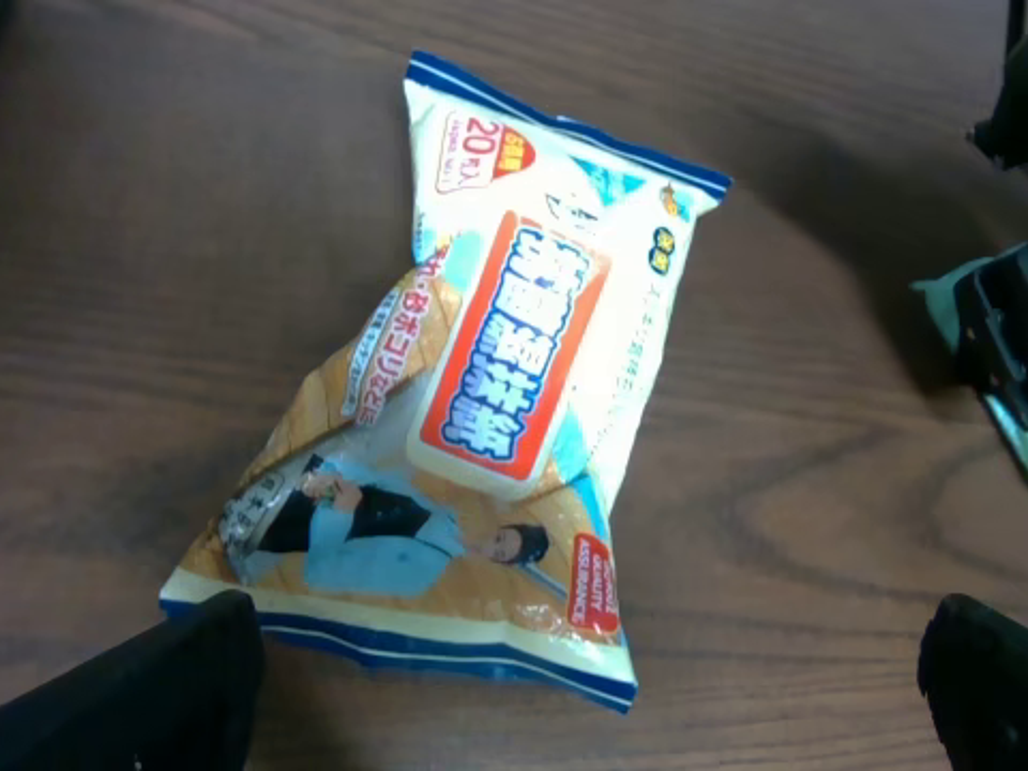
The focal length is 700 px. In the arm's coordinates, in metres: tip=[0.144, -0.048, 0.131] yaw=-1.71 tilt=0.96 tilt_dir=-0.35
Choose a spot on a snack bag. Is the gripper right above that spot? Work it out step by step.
Snack bag: at (407, 534)
Spot straight below the gripper: (451, 694)
Offset right in the image ~ -0.020 m
Offset up in the image ~ 0.042 m
Image right, in the arm's axes = (cos(yaw), sin(yaw)) = (cos(-1.71), sin(-1.71)) = (-0.139, -0.990)
Image up, in the arm's axes = (-sin(yaw), cos(yaw)) = (0.990, -0.139)
Move = offset right * image right + offset up * image up = -0.020 * (-0.139, -0.990) + 0.042 * (0.990, -0.139) = (0.044, 0.014) m
Goal = tip + move = (0.144, -0.048) + (0.044, 0.014) = (0.188, -0.034) m
Length of the move = sqrt(0.044**2 + 0.014**2) = 0.046 m
Lined up (within 0.02 m)? 0.046 >= 0.02, so no
